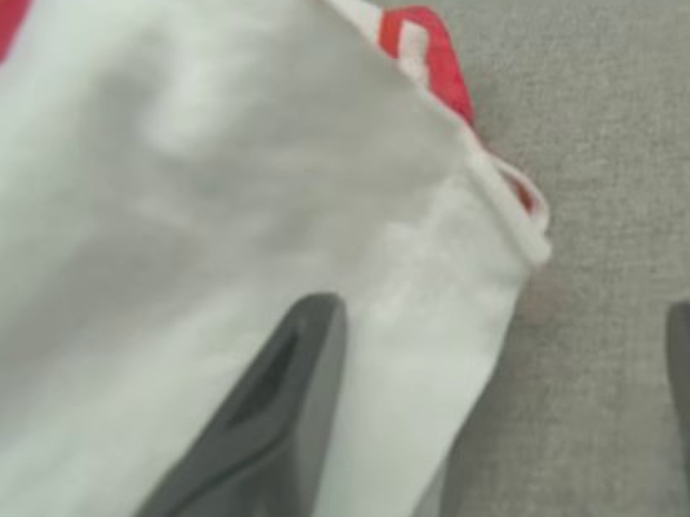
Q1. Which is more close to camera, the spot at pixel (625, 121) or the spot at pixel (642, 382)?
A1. the spot at pixel (642, 382)

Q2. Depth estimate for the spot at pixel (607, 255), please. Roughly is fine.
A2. 14cm

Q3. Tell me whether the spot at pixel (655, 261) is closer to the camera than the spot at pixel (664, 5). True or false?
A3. true

